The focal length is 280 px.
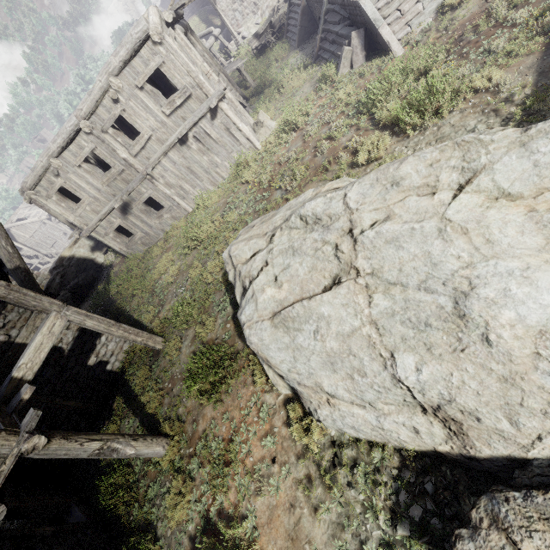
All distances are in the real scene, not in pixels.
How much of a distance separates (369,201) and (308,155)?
6.62 metres

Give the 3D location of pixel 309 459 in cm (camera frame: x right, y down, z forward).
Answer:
(59, 313, 468)

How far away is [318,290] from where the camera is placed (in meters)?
4.37

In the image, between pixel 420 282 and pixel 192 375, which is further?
pixel 192 375

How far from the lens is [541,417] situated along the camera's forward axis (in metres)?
2.67

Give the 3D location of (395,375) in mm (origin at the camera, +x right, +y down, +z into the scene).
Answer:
(1540, 1277, 3508)

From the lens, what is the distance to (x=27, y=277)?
8.68 meters

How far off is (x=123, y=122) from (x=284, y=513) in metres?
15.5

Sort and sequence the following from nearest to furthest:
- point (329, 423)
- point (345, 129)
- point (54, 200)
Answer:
point (329, 423)
point (345, 129)
point (54, 200)

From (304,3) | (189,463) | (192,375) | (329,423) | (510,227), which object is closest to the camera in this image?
(510,227)

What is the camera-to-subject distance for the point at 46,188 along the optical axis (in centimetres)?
1232

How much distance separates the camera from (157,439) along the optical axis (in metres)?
6.48

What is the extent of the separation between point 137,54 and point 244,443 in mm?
12522

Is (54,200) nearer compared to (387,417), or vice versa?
(387,417)

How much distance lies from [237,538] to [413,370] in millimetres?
4297

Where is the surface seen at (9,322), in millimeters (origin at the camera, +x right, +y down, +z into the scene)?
(-7949, 1425, 8219)

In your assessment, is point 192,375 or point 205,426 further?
point 192,375

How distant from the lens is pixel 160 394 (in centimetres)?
788

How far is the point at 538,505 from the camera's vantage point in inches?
99.8

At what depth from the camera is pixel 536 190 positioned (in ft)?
9.54

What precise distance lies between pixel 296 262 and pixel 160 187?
10.8 m

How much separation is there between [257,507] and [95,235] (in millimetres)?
14240

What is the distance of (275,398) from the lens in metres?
5.66
